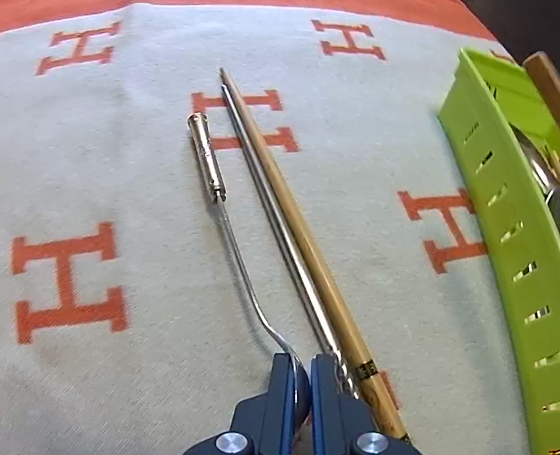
the surface at [537, 137] depth estimate (millimeters): 242
the surface at [192, 30] camera distance (millimeters): 222
camera range to the surface at [425, 159] (millimeters): 203
larger camera distance the surface at [218, 247] or the surface at [103, 92]: surface at [103, 92]
farther target (the surface at [349, 175], the surface at [75, 190]): surface at [349, 175]
distance the surface at [349, 175] to the surface at [537, 137] (millimeters): 172
